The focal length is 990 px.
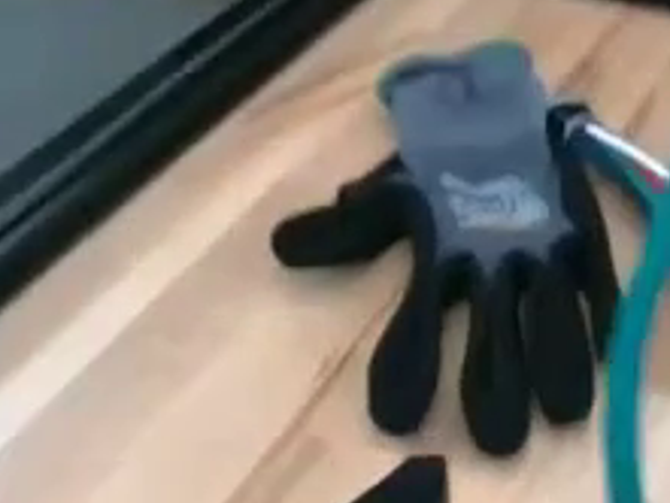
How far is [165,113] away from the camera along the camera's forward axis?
502mm

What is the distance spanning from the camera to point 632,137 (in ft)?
1.55

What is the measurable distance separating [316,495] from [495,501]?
6.1 cm

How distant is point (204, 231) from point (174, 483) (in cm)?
13.6

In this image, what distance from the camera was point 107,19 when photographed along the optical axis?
2473mm

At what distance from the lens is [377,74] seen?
0.54 m

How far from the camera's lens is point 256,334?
0.40 metres

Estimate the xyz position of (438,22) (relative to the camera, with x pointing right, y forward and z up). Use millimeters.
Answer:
(62, 578, 131)

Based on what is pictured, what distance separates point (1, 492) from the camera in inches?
13.84

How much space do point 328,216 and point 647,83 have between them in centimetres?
20.5

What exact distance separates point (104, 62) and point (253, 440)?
2.07 m

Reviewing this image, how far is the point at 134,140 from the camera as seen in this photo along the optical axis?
1.591 ft

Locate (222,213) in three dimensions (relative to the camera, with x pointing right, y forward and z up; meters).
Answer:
(-0.049, 0.460, 0.016)

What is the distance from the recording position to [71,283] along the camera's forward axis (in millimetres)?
433

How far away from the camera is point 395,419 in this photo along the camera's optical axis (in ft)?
1.13

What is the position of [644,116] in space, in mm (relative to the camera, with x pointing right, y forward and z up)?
(157, 486, 68)

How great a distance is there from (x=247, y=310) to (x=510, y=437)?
0.13 metres

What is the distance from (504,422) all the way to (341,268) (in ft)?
0.38
